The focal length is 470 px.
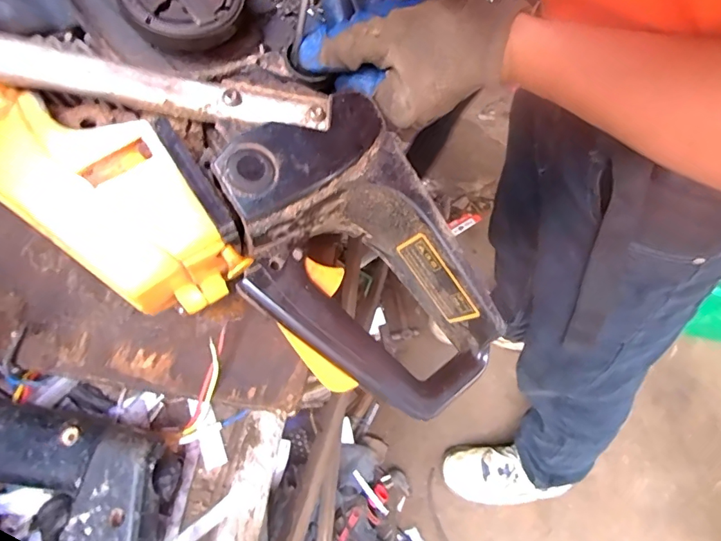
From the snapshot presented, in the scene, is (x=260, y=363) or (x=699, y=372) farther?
(x=699, y=372)

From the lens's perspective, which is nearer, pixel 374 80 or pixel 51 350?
pixel 374 80

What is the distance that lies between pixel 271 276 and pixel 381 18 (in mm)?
167

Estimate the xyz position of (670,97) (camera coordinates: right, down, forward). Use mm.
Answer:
(179, -100, 254)

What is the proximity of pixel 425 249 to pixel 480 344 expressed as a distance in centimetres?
7.7

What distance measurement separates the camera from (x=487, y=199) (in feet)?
4.792

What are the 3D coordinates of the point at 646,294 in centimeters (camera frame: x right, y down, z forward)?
(27.4, 2.2, 43.6)

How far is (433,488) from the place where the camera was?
106.6cm

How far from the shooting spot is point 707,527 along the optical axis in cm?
98.8

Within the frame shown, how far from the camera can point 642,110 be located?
0.864 ft

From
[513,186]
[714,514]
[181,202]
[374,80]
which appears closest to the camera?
[181,202]

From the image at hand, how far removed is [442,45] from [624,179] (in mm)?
184

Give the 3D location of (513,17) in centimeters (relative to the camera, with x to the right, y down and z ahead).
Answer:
(9.2, -15.2, 26.5)

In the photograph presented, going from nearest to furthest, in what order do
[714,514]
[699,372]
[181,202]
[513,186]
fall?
1. [181,202]
2. [513,186]
3. [714,514]
4. [699,372]

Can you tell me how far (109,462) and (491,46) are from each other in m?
0.324

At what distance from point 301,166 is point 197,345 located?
0.164 metres

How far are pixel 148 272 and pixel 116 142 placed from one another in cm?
6.8

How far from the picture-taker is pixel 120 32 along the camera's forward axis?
27.9cm

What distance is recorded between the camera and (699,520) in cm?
99.4

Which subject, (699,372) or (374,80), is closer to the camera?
(374,80)

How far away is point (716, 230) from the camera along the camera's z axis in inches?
14.18

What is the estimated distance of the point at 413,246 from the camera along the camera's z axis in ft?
1.026

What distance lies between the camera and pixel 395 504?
1.046 m
